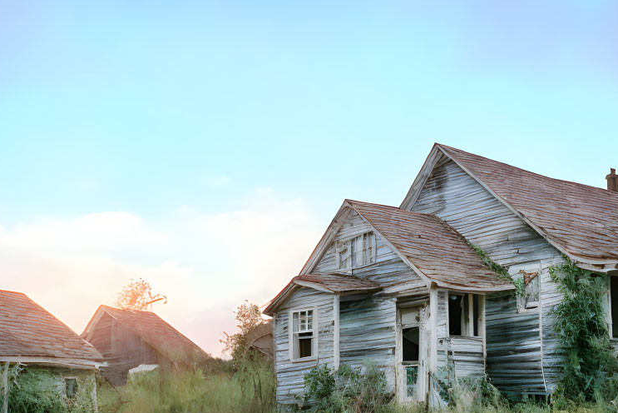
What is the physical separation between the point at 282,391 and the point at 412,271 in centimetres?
523

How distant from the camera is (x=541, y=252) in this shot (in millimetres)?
17106

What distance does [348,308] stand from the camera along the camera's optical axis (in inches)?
715

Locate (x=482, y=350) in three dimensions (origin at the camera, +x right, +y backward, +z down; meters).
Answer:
(4.19, -16.81, 3.50)

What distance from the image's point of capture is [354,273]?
18.8 meters

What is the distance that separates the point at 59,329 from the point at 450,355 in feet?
42.2

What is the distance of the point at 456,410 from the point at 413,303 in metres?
4.14

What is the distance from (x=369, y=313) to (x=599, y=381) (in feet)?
18.4

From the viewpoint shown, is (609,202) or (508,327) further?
(609,202)

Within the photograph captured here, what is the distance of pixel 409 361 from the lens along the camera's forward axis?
652 inches

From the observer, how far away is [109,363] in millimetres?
36039

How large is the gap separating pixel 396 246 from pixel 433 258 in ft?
3.31

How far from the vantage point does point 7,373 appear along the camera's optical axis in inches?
714

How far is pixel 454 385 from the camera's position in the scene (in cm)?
1567

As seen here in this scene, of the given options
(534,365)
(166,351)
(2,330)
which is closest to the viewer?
(534,365)

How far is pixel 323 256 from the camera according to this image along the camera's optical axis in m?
20.4

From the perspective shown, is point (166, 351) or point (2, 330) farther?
point (166, 351)

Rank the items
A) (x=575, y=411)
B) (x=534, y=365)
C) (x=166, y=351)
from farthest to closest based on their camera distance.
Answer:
(x=166, y=351) → (x=534, y=365) → (x=575, y=411)

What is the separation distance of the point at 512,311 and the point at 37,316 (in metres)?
14.8

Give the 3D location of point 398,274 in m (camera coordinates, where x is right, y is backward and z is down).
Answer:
(2.19, -17.13, 1.65)

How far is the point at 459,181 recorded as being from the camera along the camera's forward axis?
20.4 m

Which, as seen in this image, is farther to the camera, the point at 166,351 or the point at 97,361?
the point at 166,351

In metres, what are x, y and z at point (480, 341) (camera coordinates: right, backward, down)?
(4.17, -16.89, 3.29)
